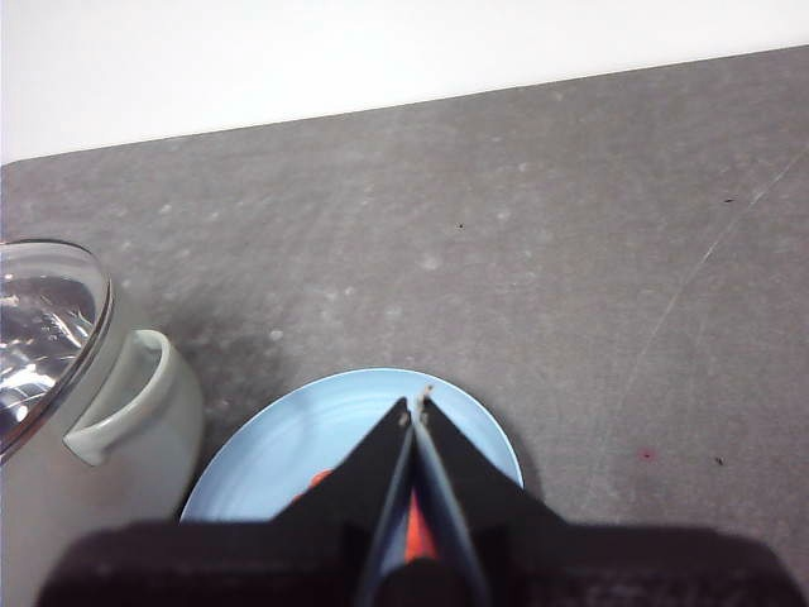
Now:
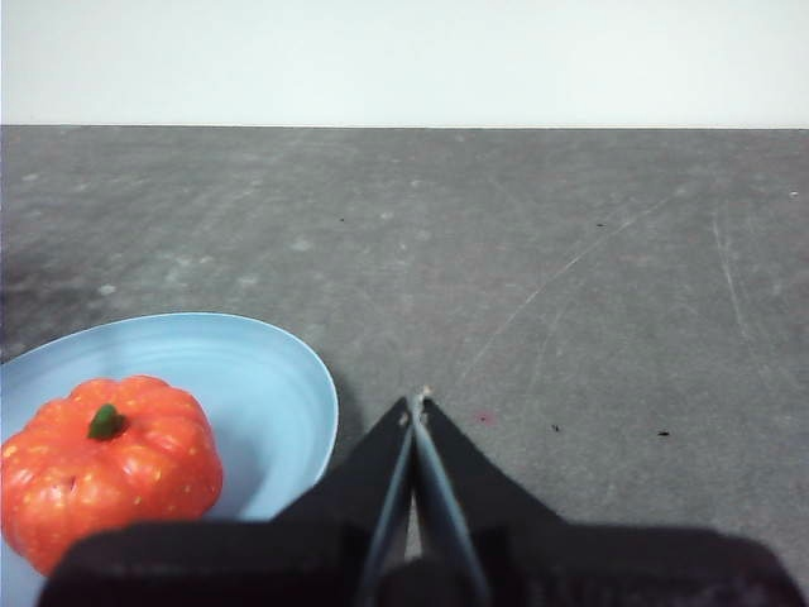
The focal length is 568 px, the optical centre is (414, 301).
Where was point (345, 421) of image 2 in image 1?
[523, 465]
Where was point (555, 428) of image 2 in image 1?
[718, 461]
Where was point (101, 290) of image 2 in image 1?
[271, 336]
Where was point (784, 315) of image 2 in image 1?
out of view
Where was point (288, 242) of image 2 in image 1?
[418, 260]
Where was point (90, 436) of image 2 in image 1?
hidden
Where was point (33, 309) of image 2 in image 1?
[221, 362]
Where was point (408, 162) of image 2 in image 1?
[511, 139]
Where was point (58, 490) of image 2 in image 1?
hidden
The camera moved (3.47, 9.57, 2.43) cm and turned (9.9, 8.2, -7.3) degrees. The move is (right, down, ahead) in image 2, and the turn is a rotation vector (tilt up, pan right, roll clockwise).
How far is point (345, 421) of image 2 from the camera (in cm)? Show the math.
Match in image 1: (523, 465)
Lens distortion: small
With the camera's turn undone = (523, 465) rotated by (-9.9, -8.2, 7.3) degrees = (416, 583)
Disparity in y = 583 - 421 = 162 px
Pixels from centre = 583 - 301 = 282 px
Depth = (focal length * move down - pixels from centre * move ahead) / disparity = (568 * 9.57 - 282 * 2.43) / 162 = (5435.76 - 685.26) / 162 = 4750.5 / 162 = 29.3 cm
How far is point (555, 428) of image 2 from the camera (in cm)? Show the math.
Match in image 1: (718, 461)
Lens distortion: small
With the camera's turn undone = (718, 461) rotated by (-9.9, -8.2, 7.3) degrees = (609, 593)
Disparity in y = 593 - 428 = 165 px
Pixels from centre = 593 - 301 = 292 px
Depth = (focal length * move down - pixels from centre * move ahead) / disparity = (568 * 9.57 - 292 * 2.43) / 165 = (5435.76 - 709.56) / 165 = 4726.2 / 165 = 28.6 cm
